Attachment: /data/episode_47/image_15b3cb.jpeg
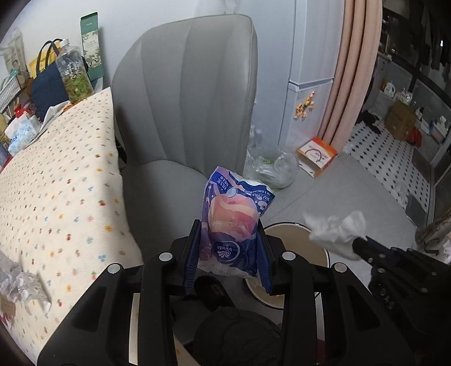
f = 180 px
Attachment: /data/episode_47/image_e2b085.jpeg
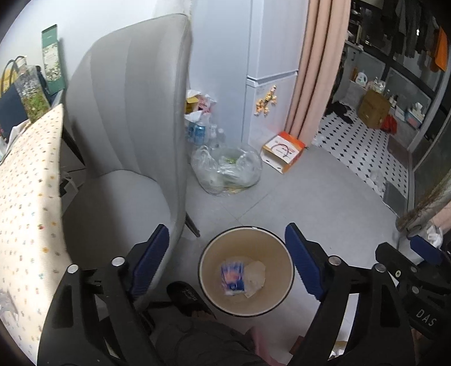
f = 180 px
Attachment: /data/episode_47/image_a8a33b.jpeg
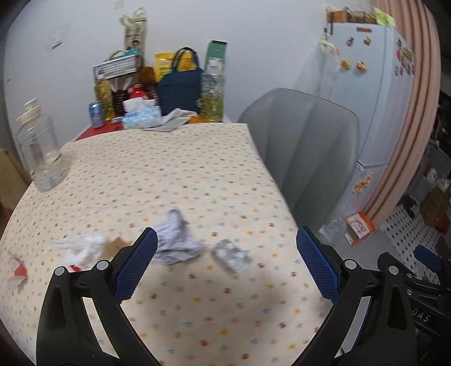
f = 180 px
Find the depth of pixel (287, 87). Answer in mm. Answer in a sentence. Along the camera's viewing axis, pixel (287, 87) is 982 mm out.
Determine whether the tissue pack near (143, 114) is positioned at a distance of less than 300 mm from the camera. no
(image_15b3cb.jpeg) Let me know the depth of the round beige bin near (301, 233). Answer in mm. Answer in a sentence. The distance between the lens and the round beige bin near (301, 233) is 467 mm.
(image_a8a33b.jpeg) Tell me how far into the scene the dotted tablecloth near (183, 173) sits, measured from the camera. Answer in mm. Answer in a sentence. The dotted tablecloth near (183, 173) sits 359 mm from the camera.
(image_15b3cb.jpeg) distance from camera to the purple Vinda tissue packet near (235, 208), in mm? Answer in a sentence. The camera is separated from the purple Vinda tissue packet near (235, 208) by 114 mm.
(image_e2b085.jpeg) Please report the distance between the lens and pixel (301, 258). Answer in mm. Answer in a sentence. The camera is separated from pixel (301, 258) by 89 mm.
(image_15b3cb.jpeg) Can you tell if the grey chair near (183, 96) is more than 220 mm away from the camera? yes
